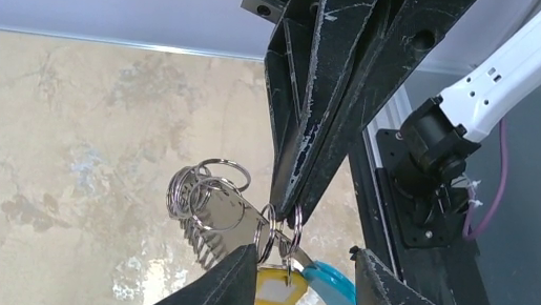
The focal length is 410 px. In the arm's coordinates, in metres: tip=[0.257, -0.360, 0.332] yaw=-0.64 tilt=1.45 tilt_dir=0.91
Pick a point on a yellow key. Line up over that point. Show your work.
Yellow key: pixel (276, 295)
Where the gripper would land: (295, 275)
Error right in the picture ≈ -0.006 m
Error up in the picture ≈ -0.004 m
Picture right, in the arm's axes = (cos(yaw), sin(yaw)) = (cos(-0.64), sin(-0.64)) = (0.802, -0.597)
Picture up, in the arm's axes = (-sin(yaw), cos(yaw)) = (0.597, 0.802)
Move = error right * picture right + error up * picture up = -0.006 * (0.802, -0.597) + (-0.004) * (0.597, 0.802) = (-0.007, 0.000) m
Goal = tip + move = (0.257, -0.360) + (-0.007, 0.000) = (0.250, -0.360) m
Length of the move = sqrt((-0.007)^2 + 0.000^2) = 0.007 m
Lined up before the move (within 0.02 m)? 0.007 < 0.02, so yes
